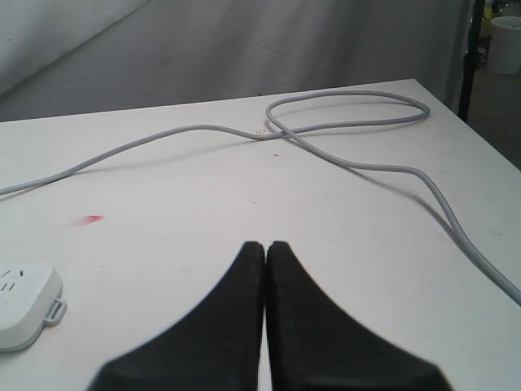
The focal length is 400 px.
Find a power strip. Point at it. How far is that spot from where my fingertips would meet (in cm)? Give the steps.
Where the fingertips would meet: pixel (264, 290), depth ~ 12.0 cm
Power strip: pixel (33, 305), depth ~ 29.8 cm
Forward = object depth - fingertip depth = 29.8 - 12.0 = 17.8 cm
Right of the fingertips ~ -16.7 cm
Down from the fingertips ~ 6.1 cm
Straight-line distance = sqrt(forward**2 + right**2 + down**2) = sqrt(17.8**2 + (-16.7)**2 + 6.1**2) = 25.2 cm
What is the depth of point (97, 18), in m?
0.849
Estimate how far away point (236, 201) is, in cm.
43.2
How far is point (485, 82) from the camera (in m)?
2.208
